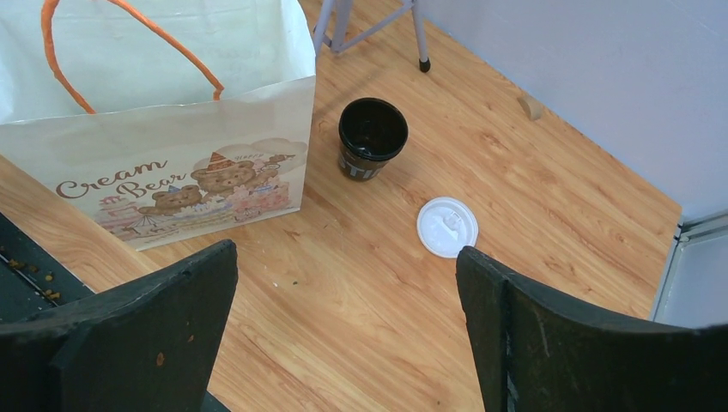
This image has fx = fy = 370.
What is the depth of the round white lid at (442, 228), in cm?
57.7
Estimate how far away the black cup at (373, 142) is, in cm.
49.3
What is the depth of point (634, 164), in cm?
67.6
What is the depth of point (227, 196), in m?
0.40
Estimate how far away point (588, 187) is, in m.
0.65
